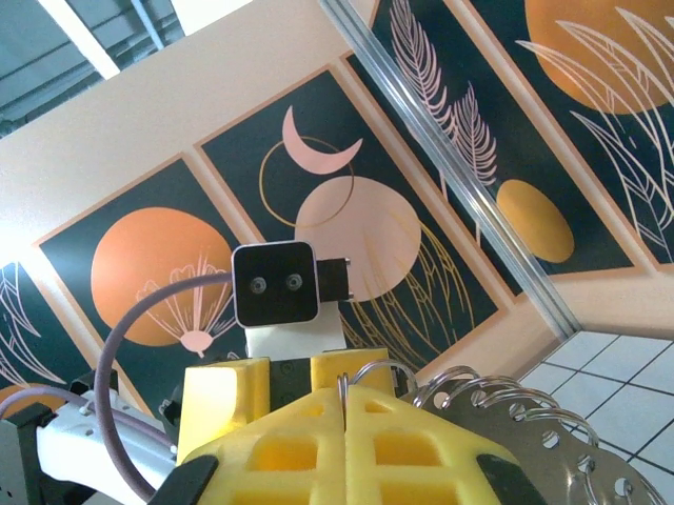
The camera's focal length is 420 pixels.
Q: Does pixel column 543, row 264 sit beyond the 200 cm mark from the camera? (Y/N)
A: N
Q: Report the depth value at pixel column 362, row 159.
A: From where the picture was taken, pixel column 362, row 159 is about 85 cm away.
Q: How far off is pixel column 131, row 80 from whoever took this picture?
A: The camera sees pixel column 131, row 80 at a depth of 80 cm.
Q: How far does pixel column 93, row 366 lie from the point of view of this shot?
A: From where the picture was taken, pixel column 93, row 366 is about 75 cm away.
Q: How much distance separates the camera from pixel column 155, row 267?
A: The camera is separated from pixel column 155, row 267 by 78 cm.
